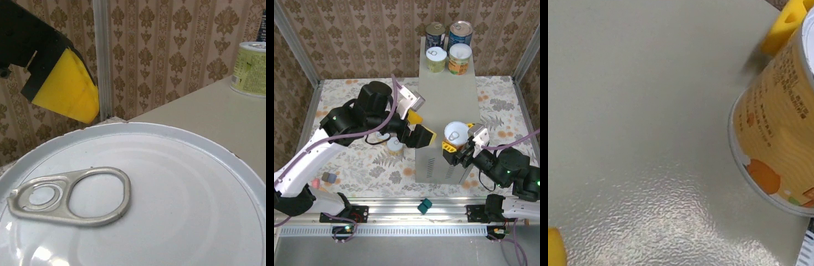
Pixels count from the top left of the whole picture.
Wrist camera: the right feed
**Question:** For this photo, is the short can @ (801, 115) or the spot at (740, 253) closer to the camera? Reply in plain English.
**Answer:** In the comparison between the short can @ (801, 115) and the spot at (740, 253), the closer to the camera is the short can @ (801, 115).

**Question:** Depth to the spot at (595, 262), please. Reply in plain English.
**Answer:** The distance from the camera to the spot at (595, 262) comes out to 12.8 cm.

**Question:** how far the short can @ (801, 115) from the spot at (660, 50)
Reply in plain English.
**Answer:** Going straight from the short can @ (801, 115) to the spot at (660, 50) covers 8.7 cm.

**Question:** Is the spot at (771, 11) set back farther from the camera than the spot at (622, 135)? Write 1 for yes and 0 for no.
**Answer:** 1

**Question:** Distance, the spot at (740, 253) to the spot at (777, 256)? Reply in plain English.
**Answer:** The Euclidean distance from the spot at (740, 253) to the spot at (777, 256) measures 1.7 cm.

**Question:** Quick one: depth of the spot at (660, 50)? Reply in plain English.
**Answer:** The spot at (660, 50) is at a depth of 17.9 cm.

**Question:** When you look at this picture and think about how far things are from the camera, which would you say is nearer, the spot at (685, 65) or the spot at (777, 256)? Reply in plain English.
**Answer:** Between the spot at (685, 65) and the spot at (777, 256), the one closer to the camera is the spot at (777, 256).

**Question:** Can you measure the spot at (771, 11) to the spot at (595, 262)? Reply in plain English.
**Answer:** As the crow flies, the spot at (771, 11) to the spot at (595, 262) is 17.6 cm.

